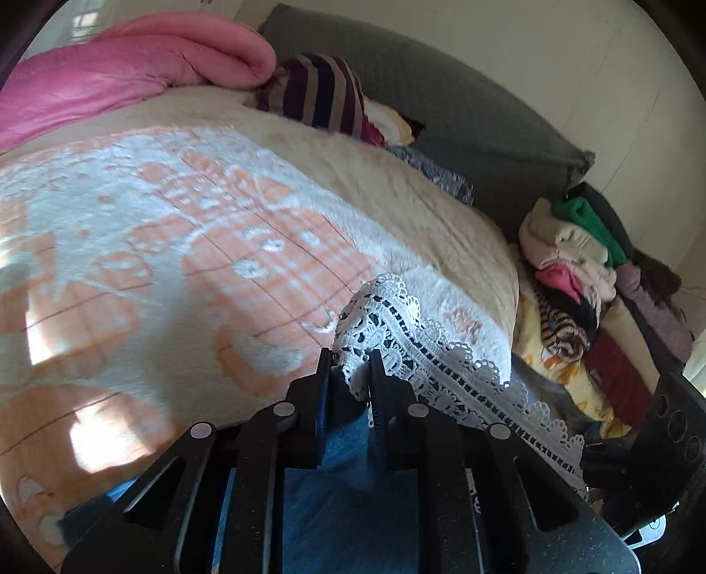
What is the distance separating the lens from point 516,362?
0.636 metres

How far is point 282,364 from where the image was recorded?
0.627 ft

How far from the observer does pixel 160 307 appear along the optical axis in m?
0.168

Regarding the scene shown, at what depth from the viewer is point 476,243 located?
639 mm

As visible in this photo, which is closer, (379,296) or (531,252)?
(379,296)

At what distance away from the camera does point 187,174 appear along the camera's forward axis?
0.283 metres

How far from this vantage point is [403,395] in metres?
0.086

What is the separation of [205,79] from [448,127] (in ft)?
3.394

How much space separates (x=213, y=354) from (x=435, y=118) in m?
1.266

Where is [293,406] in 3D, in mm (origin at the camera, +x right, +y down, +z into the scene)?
(-18, 35, 76)

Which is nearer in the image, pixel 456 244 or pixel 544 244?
pixel 456 244

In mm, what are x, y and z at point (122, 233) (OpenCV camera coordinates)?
(-215, -55, 184)

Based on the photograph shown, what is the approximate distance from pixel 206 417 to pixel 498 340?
0.375 meters

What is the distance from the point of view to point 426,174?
0.938m

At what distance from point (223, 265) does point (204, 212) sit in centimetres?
8.2

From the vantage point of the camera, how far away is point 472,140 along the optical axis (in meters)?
0.977

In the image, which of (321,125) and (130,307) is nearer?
(130,307)
